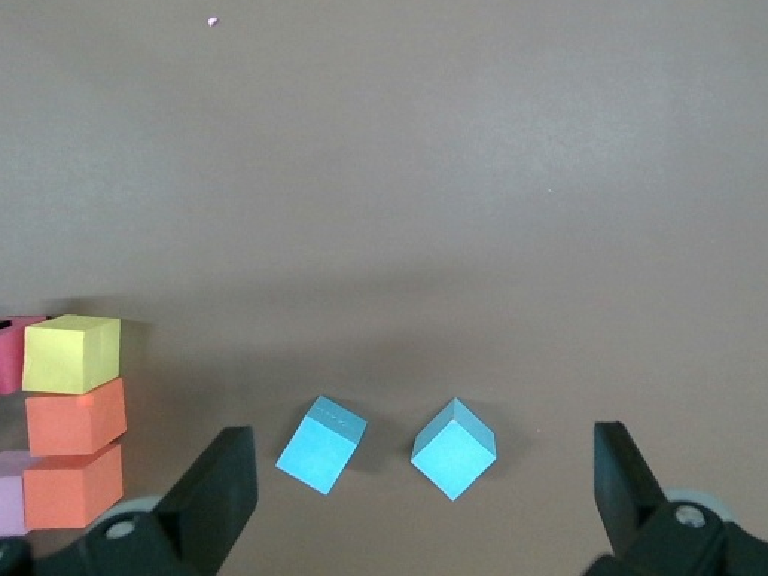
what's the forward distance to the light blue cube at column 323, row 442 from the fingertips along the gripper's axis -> 0.378 meters
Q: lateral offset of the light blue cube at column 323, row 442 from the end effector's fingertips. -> left: 0.123 meters
